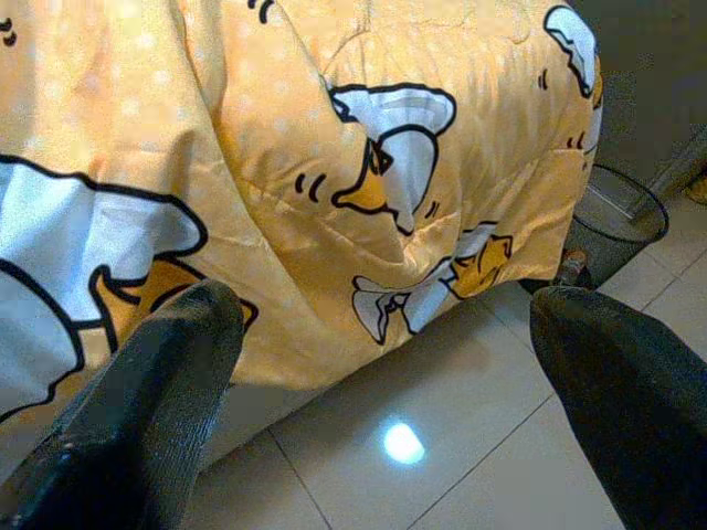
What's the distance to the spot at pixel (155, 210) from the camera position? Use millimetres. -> 294 millimetres
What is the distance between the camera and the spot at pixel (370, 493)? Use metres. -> 0.739 metres
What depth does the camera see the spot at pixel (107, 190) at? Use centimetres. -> 28.4 centimetres
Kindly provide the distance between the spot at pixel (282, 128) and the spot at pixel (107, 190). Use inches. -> 4.8 inches
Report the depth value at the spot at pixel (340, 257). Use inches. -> 16.7 inches
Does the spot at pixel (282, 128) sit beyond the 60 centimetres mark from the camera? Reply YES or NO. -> NO
